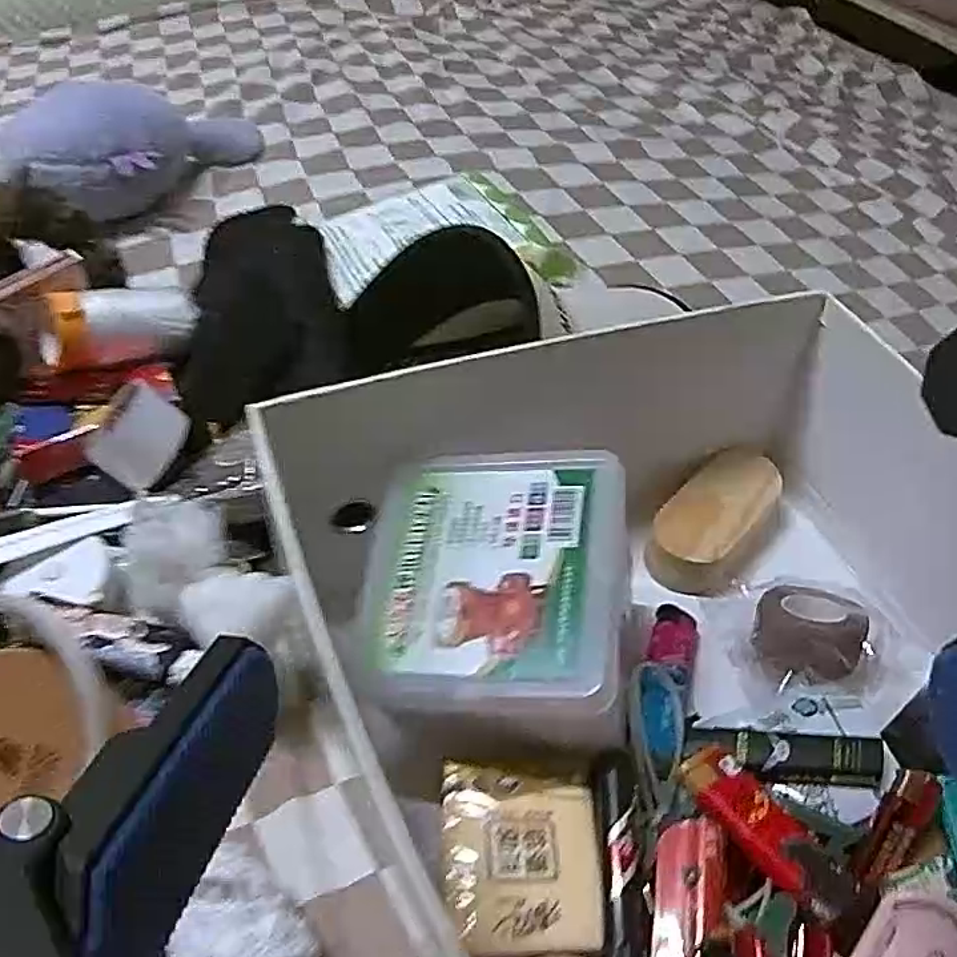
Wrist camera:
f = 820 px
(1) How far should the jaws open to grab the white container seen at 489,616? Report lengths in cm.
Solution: 9.0 centimetres, roughly.
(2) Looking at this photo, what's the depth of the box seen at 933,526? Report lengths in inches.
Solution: Estimated at 13.4 inches.
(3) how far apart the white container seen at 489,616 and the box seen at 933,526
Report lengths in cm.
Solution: approx 20.3 centimetres
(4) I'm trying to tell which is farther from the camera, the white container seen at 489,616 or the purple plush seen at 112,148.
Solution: The purple plush.
